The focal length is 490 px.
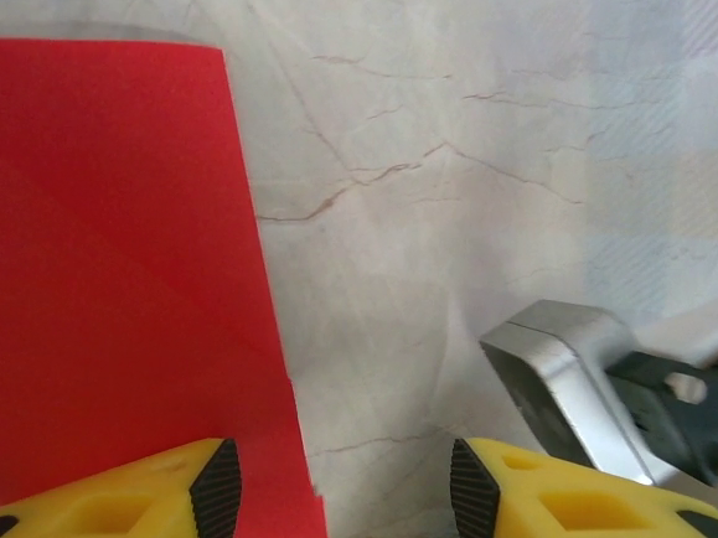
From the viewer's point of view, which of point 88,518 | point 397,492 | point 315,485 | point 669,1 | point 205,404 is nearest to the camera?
point 88,518

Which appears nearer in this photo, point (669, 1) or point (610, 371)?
point (610, 371)

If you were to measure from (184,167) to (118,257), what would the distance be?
1.8 cm

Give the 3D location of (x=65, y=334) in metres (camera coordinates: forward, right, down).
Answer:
(0.070, -0.044, 0.010)

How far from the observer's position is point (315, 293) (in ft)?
0.359

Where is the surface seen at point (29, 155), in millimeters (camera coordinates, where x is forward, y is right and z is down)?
(64, -45, -15)

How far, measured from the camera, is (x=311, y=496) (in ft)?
0.360

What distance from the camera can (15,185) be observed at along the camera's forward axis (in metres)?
0.064

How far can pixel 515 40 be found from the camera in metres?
0.155

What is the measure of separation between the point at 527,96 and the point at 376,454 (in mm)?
123

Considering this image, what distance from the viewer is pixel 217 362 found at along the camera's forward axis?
87 mm

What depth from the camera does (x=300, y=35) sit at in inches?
3.93

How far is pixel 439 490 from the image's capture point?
0.151 metres

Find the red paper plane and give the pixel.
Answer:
[99, 290]

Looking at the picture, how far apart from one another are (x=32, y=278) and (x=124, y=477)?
0.032 m

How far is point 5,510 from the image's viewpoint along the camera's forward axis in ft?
0.204

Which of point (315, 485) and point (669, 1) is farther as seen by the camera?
point (669, 1)

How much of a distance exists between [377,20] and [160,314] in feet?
0.271
